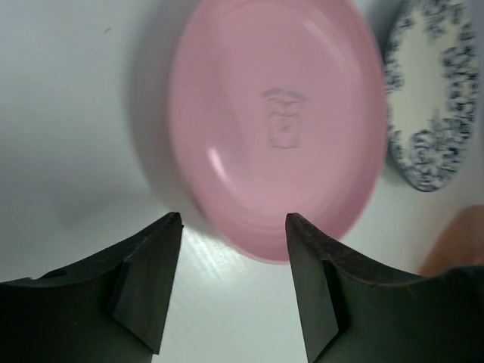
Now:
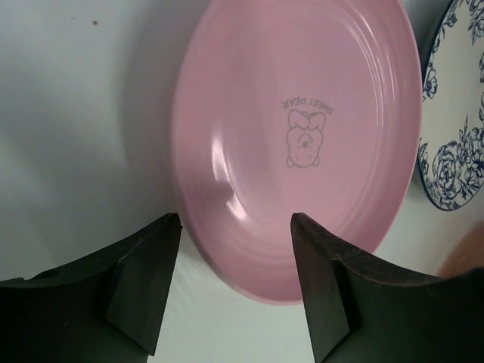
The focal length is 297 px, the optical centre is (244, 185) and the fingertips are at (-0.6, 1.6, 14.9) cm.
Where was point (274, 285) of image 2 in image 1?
[266, 250]
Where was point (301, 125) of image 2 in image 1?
[280, 112]
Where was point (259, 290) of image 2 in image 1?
[257, 252]
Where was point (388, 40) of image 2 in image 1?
[350, 40]
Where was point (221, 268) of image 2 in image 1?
[223, 233]
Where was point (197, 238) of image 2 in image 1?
[200, 208]
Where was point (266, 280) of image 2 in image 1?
[260, 246]
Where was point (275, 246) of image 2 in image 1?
[266, 219]
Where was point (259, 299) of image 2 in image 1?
[257, 258]
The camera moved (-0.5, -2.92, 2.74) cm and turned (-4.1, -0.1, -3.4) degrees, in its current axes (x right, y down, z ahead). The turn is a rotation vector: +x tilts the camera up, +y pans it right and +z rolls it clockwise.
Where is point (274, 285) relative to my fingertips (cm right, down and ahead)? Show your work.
Same point in image 1: (266, 250)
Lens distortion: small
With the camera's turn undone = (266, 250) rotated by (4.1, 0.1, 3.4) degrees = (263, 229)
Disparity in y = 229 - 285 = -56 px
Pixels from centre = 229 - 185 = 44 px
Depth = (focal length * move down - pixels from centre * move ahead) / disparity = (297 * (-2.92) - 44 * 2.74) / (-56) = (-867.24 - 120.56) / (-56) = -987.8 / (-56) = 17.6 cm
Right of the camera = (x - centre x) * depth / focal length = (274 - 244) * 17.6 / 297 = 1.8 cm
Down from the camera = (y - centre y) * depth / focal length = (285 - 185) * 17.6 / 297 = 5.9 cm
From the fingertips = (right, down, depth) - fingertips = (1.8, 5.9, 17.6) - (-0.6, 1.6, 14.9) = (2.4, 4.3, 2.7) cm
Between the fingers? no
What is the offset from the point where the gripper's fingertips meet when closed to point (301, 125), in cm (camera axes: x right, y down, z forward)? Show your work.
Same point in image 1: (280, 112)
Lens distortion: small
With the camera's turn undone = (280, 112) rotated by (4.1, 0.1, 3.4) degrees = (286, 91)
Disparity in y = 91 - 125 = -34 px
Pixels from centre = 91 - 185 = -94 px
Depth = (focal length * move down - pixels from centre * move ahead) / disparity = (297 * (-2.92) - (-94) * 2.74) / (-34) = (-867.24 - (-257.56)) / (-34) = -609.68 / (-34) = 17.9 cm
Right of the camera = (x - centre x) * depth / focal length = (301 - 244) * 17.9 / 297 = 3.4 cm
Down from the camera = (y - centre y) * depth / focal length = (125 - 185) * 17.9 / 297 = -3.6 cm
From the fingertips = (right, down, depth) - fingertips = (3.4, -3.6, 17.9) - (-0.6, 1.6, 14.9) = (4.0, -5.2, 3.0) cm
Between the fingers? no
